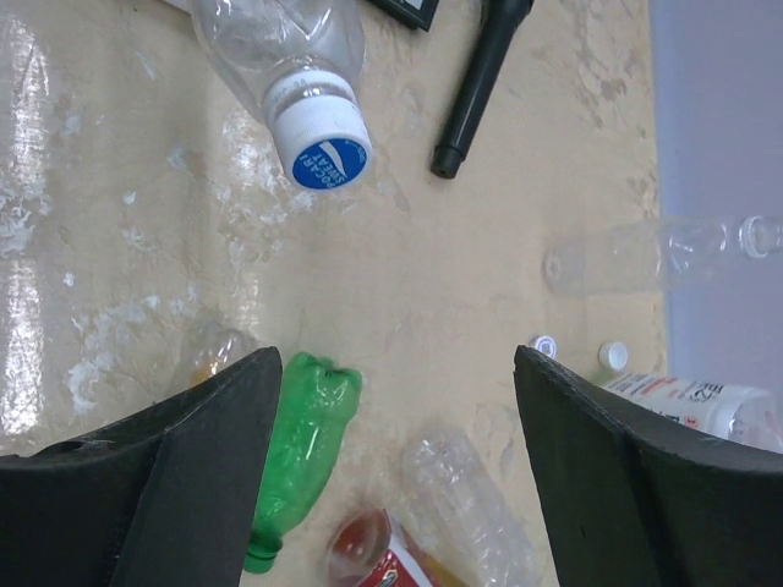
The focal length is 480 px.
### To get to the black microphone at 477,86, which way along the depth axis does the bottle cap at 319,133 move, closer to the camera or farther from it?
farther

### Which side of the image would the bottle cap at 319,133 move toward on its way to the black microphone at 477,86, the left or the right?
right

